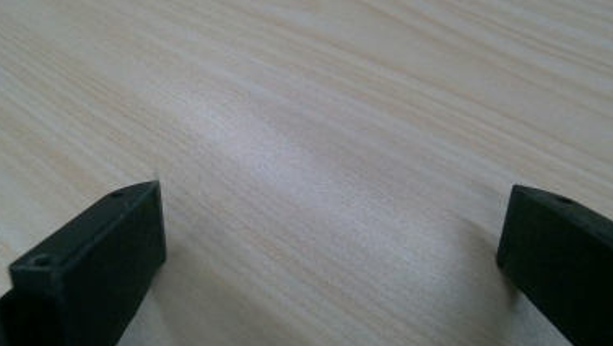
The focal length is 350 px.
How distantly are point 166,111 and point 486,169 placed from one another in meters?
0.11

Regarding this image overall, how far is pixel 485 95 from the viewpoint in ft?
0.41

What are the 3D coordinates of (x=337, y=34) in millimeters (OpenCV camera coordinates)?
(12, -54, 137)

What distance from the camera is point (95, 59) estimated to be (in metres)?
0.13

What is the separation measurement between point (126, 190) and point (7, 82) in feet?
0.30

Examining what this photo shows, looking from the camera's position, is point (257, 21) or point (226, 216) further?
point (257, 21)

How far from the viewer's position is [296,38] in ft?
0.44

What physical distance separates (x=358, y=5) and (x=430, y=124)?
0.06m

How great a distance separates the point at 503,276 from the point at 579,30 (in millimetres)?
109

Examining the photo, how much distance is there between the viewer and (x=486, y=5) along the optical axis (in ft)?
0.48

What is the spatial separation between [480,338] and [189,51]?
131 mm

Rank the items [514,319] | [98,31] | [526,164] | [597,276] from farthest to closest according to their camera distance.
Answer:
[98,31], [526,164], [514,319], [597,276]

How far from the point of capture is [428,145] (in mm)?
115

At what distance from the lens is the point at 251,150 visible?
112 mm

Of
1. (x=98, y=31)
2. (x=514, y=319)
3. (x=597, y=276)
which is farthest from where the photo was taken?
(x=98, y=31)

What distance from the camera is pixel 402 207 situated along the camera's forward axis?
4.13 inches

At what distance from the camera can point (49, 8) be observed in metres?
0.14

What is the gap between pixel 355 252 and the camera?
9.9cm

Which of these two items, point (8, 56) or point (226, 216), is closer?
point (226, 216)

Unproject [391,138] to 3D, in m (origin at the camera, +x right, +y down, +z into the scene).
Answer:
(0.027, -0.011, 0.116)

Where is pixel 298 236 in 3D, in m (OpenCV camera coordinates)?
(-0.002, 0.018, 0.100)
